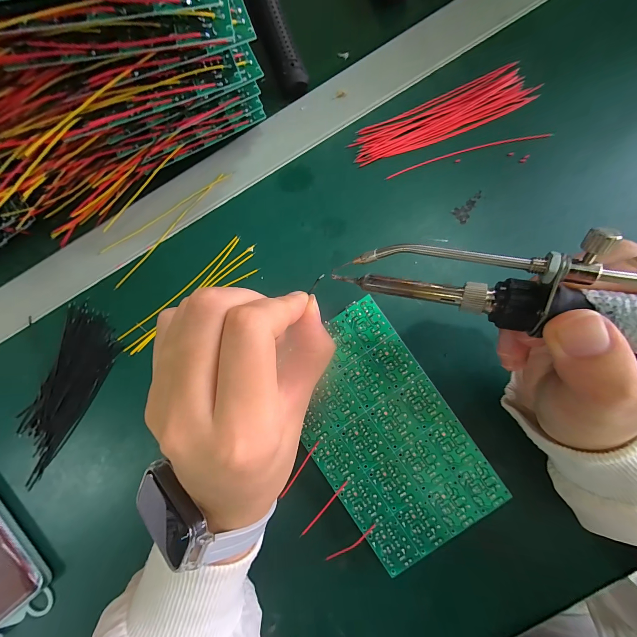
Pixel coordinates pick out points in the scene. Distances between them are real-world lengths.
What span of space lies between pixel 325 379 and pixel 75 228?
244mm

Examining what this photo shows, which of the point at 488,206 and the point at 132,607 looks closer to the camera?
the point at 132,607

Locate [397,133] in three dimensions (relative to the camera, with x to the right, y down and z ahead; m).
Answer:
(0.062, -0.145, 0.219)

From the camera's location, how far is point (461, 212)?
0.22m

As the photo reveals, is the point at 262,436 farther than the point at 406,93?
No

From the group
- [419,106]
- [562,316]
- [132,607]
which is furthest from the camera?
[419,106]

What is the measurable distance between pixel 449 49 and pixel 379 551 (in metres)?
0.39

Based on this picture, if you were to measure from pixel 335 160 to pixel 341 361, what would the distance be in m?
0.16

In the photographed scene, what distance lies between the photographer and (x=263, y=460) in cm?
9.6

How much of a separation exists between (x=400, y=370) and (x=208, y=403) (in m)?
0.15

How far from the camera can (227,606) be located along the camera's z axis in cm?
14.2

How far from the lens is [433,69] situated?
0.22m

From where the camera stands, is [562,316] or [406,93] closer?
[562,316]

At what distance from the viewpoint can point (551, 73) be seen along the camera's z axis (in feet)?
0.71

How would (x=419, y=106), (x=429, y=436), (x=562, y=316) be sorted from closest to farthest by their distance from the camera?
(x=562, y=316) < (x=429, y=436) < (x=419, y=106)

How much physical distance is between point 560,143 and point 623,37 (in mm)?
100

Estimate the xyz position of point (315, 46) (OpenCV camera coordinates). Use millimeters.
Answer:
(-2, -225, 231)

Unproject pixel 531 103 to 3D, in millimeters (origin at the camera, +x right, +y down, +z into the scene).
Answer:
(165, -167, 215)

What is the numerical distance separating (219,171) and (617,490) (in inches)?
13.08

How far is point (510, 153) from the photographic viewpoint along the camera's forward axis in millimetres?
216

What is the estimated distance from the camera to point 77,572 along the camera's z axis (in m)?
0.23

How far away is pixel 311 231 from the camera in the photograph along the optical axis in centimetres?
22.2

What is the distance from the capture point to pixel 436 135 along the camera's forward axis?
21.8 cm
